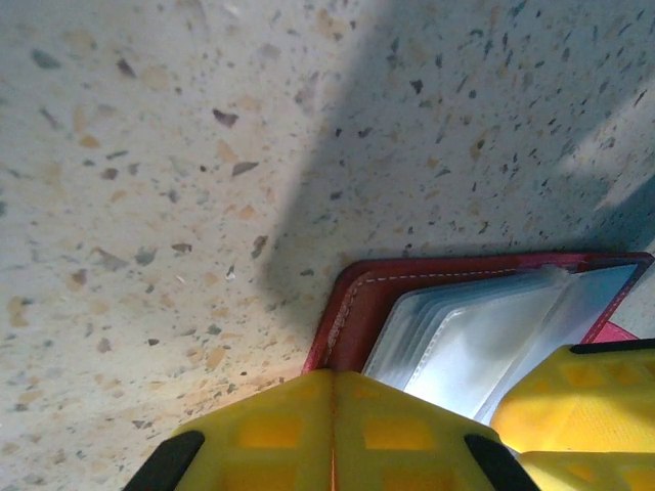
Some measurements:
Q1. From the wrist cam's point of view, where is the red card holder at (354, 308) relative to the gripper's aim, horizontally and vertically?
A1. right 0.004 m, up 0.024 m

